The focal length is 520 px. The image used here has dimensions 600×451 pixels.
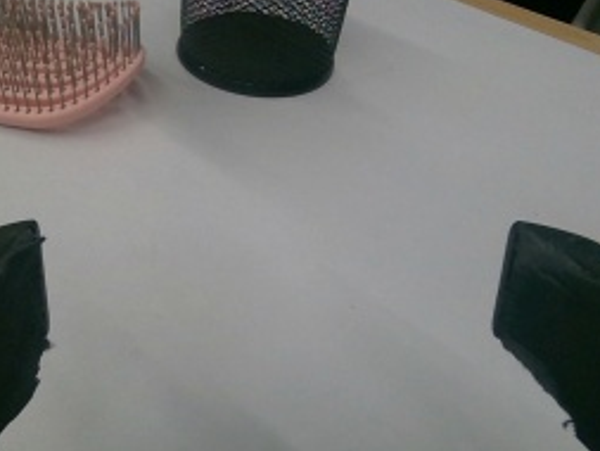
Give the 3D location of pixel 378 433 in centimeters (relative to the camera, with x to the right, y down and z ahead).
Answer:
(2.0, 5.4, 13.9)

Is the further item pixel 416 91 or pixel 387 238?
pixel 416 91

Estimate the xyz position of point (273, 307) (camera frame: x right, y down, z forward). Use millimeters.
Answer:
(-9, 25, 161)

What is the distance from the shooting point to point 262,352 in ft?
0.488

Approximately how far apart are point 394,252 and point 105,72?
0.138m

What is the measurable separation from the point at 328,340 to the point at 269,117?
0.116 m

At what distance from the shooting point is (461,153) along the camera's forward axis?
239 millimetres

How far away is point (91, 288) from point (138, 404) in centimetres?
4.1

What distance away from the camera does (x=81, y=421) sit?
0.124 m

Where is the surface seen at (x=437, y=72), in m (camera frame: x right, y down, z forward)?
(0.074, -0.084, 0.293)

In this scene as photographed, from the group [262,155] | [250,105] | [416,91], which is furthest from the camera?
[416,91]

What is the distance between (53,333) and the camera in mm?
139

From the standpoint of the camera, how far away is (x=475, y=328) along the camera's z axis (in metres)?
0.170

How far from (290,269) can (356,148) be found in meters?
0.079

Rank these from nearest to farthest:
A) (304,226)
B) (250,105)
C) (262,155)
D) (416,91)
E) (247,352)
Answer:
1. (247,352)
2. (304,226)
3. (262,155)
4. (250,105)
5. (416,91)

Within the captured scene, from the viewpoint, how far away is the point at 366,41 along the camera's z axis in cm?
30.7

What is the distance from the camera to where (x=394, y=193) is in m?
0.211

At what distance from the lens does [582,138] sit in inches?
10.48

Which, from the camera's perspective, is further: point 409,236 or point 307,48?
point 307,48

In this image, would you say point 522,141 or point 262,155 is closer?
point 262,155

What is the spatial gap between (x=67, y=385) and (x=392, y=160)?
156mm

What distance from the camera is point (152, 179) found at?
0.191 m
